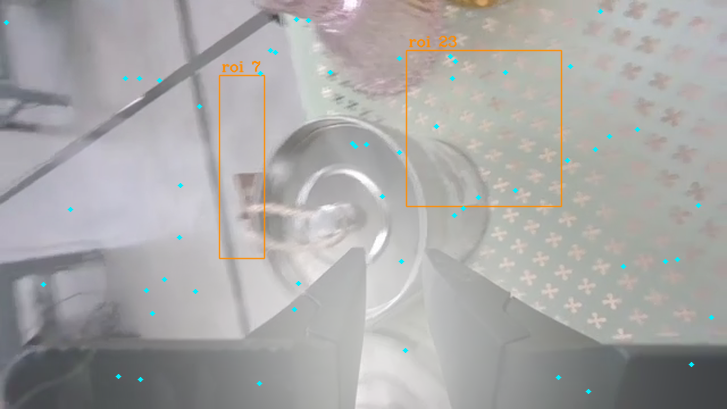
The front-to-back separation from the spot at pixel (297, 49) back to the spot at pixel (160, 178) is 177.4 cm.
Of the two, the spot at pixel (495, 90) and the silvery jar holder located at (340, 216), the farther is the spot at pixel (495, 90).
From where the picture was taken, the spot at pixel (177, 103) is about 188.9 cm away.
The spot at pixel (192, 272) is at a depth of 194.8 cm.
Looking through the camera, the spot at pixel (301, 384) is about 4.1 cm away.
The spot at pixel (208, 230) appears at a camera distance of 184.9 cm.
